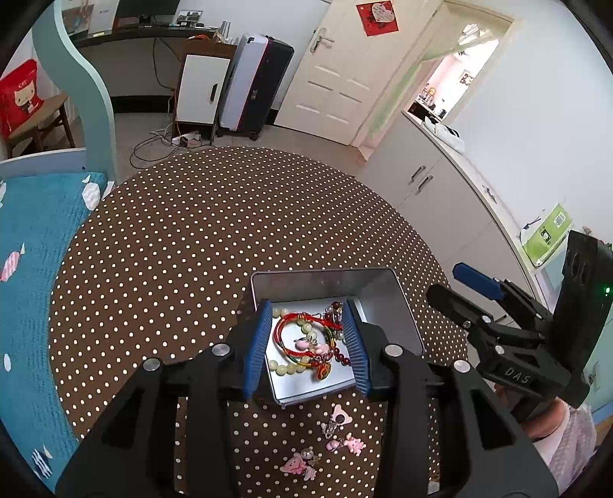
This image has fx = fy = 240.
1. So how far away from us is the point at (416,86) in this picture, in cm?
179
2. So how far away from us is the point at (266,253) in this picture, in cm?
26
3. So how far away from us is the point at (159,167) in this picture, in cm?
26
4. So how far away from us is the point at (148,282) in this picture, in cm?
18
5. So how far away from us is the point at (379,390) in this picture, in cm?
6
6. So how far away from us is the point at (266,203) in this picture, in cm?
31
